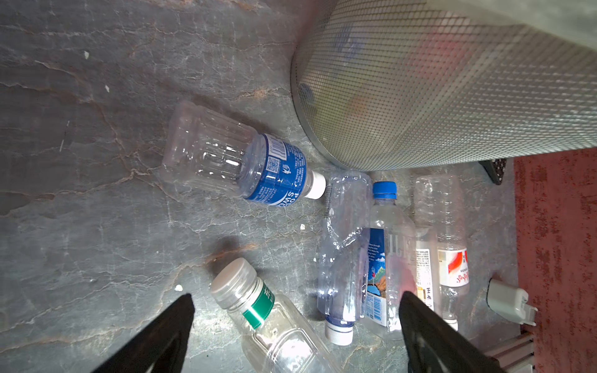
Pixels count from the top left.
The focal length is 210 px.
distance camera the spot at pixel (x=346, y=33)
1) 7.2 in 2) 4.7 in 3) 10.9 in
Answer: 1
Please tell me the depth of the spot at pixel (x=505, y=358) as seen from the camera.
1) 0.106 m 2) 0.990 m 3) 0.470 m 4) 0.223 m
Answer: 3
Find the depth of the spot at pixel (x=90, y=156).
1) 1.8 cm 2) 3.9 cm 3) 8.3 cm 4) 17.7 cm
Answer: 4
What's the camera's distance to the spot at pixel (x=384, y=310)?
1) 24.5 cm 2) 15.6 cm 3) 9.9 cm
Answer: 1
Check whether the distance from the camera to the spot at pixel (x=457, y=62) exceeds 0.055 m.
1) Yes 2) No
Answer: 1
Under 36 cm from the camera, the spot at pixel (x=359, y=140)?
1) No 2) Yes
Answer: 2
